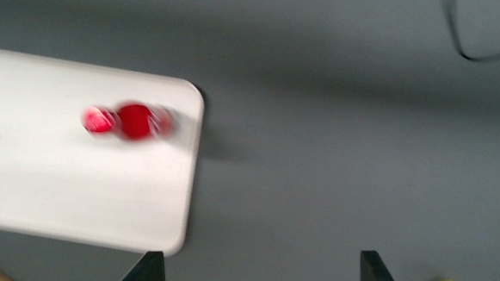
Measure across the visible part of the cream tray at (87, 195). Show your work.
Physical span ~ 27.1 cm
Edges: (77, 241), (104, 68)
Span in the image = sqrt((104 - 77)**2 + (241 - 68)**2) = 175 px
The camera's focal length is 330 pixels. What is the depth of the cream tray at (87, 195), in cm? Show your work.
Distance = focal length * physical span / span in the image = 330 * 27.1 / 175 = 51.1 cm
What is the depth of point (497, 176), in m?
0.519
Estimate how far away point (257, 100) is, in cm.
50.9
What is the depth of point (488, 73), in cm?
51.3
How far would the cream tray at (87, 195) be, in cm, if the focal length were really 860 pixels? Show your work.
Distance = focal length * physical span / span in the image = 860 * 27.1 / 175 = 133.2 cm
